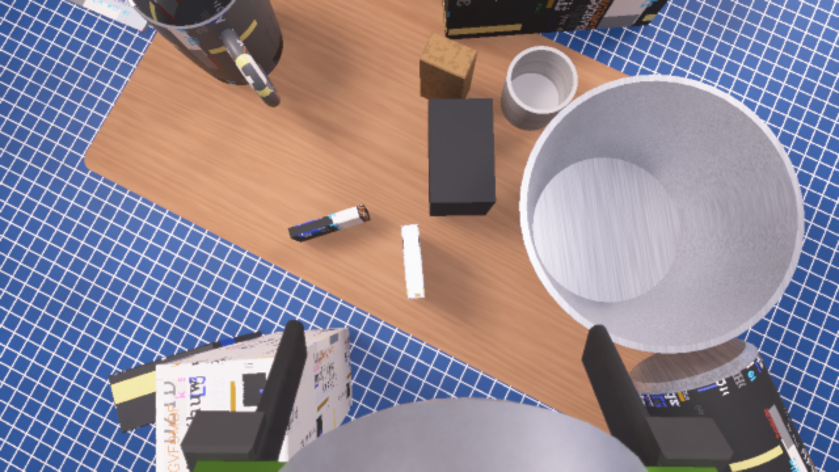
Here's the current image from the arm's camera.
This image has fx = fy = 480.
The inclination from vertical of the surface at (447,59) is 90°.
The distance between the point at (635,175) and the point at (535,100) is 8.7 centimetres.
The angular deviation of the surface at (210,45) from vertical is 1°.
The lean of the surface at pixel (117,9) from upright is 90°.
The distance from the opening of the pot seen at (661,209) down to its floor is 7.9 centimetres.
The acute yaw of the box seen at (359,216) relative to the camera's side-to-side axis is 18°.
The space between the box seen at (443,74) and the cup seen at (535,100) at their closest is 2.1 centimetres.
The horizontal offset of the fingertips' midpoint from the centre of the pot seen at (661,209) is 13.1 centimetres.
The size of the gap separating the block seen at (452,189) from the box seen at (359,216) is 4.1 centimetres.
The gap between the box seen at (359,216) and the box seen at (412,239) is 2.7 centimetres.
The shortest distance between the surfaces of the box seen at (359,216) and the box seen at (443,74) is 9.1 centimetres.
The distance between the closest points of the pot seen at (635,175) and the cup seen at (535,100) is 1.8 centimetres.
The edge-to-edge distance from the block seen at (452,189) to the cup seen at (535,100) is 1.5 centimetres.
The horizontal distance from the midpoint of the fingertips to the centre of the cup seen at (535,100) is 16.5 centimetres.
